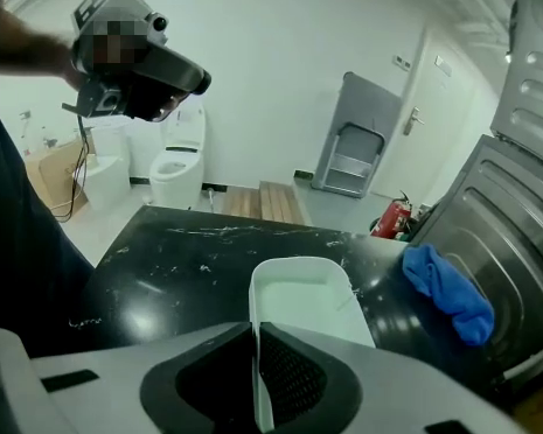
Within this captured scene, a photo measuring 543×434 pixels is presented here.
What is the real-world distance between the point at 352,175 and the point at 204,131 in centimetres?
149.2

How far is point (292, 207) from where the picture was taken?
1618mm

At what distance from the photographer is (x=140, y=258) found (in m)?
0.129

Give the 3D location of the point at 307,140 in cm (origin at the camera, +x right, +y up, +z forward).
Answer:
(36.8, 77.6, 172.8)

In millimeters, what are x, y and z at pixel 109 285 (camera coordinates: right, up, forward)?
(-129, -51, 101)

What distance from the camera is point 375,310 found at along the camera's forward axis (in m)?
0.143

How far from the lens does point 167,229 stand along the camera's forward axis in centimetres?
16.5

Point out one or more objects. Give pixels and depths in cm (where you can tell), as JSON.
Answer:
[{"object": "black marbled counter", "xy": [168, 260], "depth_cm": 13.6}, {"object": "blue cloth", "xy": [451, 286]}, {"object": "white soap dish", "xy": [298, 300]}]

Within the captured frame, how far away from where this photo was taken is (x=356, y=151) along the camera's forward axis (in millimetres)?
1617

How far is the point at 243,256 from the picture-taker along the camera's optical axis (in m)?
0.162

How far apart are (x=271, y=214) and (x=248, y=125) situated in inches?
34.74

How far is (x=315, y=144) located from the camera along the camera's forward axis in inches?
69.10

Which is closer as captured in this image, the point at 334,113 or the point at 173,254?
the point at 173,254

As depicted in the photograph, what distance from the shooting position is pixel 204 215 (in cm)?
19.6

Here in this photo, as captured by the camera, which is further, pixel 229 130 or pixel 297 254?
pixel 229 130

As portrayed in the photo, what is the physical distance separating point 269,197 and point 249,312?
1.570 metres

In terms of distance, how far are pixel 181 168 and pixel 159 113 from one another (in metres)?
1.441
